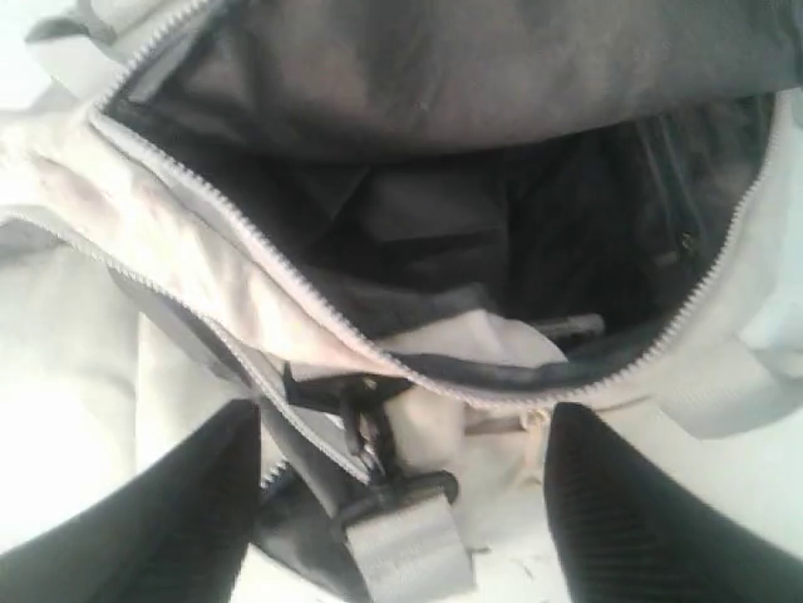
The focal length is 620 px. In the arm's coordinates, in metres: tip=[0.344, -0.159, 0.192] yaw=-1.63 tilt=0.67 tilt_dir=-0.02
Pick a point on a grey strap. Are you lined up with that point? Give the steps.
Grey strap: pixel (408, 552)
Spot straight below the gripper: (412, 454)
Gap right in the picture: about -0.002 m
Gap up in the picture: about -0.035 m
Picture right, in the arm's axes = (cos(yaw), sin(yaw)) = (cos(-1.63), sin(-1.63)) = (-0.059, -0.998)
Picture up, in the arm's axes = (-sin(yaw), cos(yaw)) = (0.998, -0.059)
Move = gap right * picture right + gap up * picture up = -0.002 * (-0.059, -0.998) + (-0.035) * (0.998, -0.059) = (-0.035, 0.004) m
Target = tip + move = (0.344, -0.159) + (-0.035, 0.004) = (0.309, -0.155) m
Distance to move = sqrt((-0.035)^2 + 0.004^2) = 0.035 m
Lined up (within 0.02 m)? 0.035 >= 0.02, so no
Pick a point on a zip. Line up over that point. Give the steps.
Zip: pixel (282, 270)
Spot straight below the gripper: (412, 454)
Gap right in the picture: about -0.039 m
Gap up in the picture: about 0.052 m
Picture right, in the arm's axes = (cos(yaw), sin(yaw)) = (cos(-1.63), sin(-1.63)) = (-0.059, -0.998)
Picture up, in the arm's axes = (-sin(yaw), cos(yaw)) = (0.998, -0.059)
Move = gap right * picture right + gap up * picture up = -0.039 * (-0.059, -0.998) + 0.052 * (0.998, -0.059) = (0.054, 0.036) m
Target = tip + move = (0.344, -0.159) + (0.054, 0.036) = (0.398, -0.123) m
Distance to move = sqrt(0.054^2 + 0.036^2) = 0.065 m
Lined up before moving (within 0.02 m)? 0.065 >= 0.02, so no
